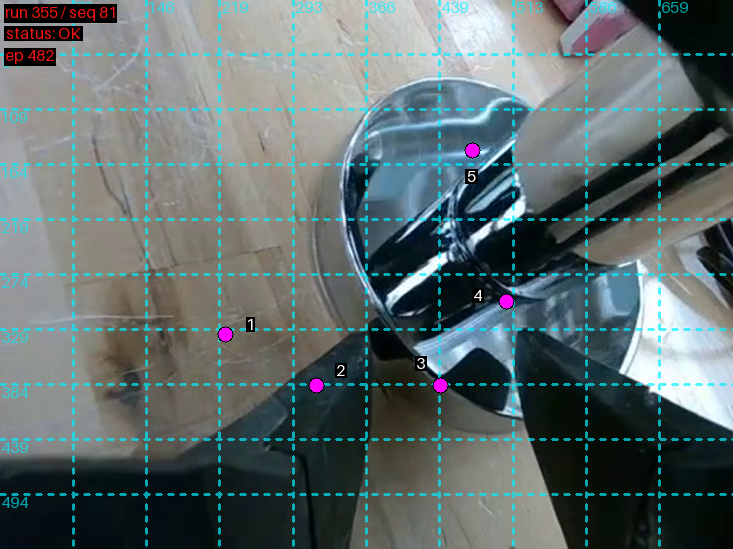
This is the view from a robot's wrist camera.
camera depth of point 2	7.7 cm
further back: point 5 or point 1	point 5
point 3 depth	10.7 cm
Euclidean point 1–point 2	3.7 cm
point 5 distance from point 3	6.6 cm
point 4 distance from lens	10.3 cm
